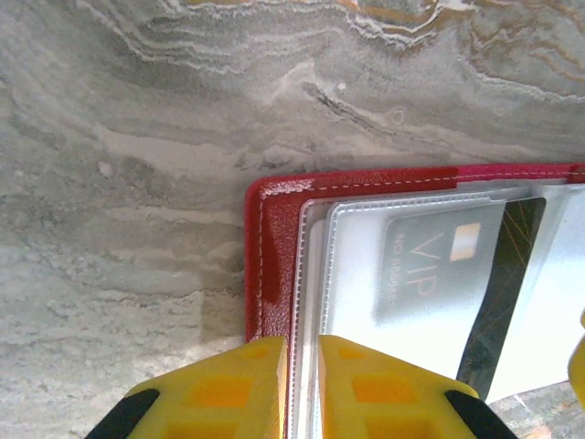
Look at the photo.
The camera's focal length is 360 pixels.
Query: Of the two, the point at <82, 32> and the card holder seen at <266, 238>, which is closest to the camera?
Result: the point at <82, 32>
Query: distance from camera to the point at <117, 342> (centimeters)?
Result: approximately 9 centimetres
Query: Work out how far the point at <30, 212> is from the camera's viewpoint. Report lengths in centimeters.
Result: approximately 7 centimetres
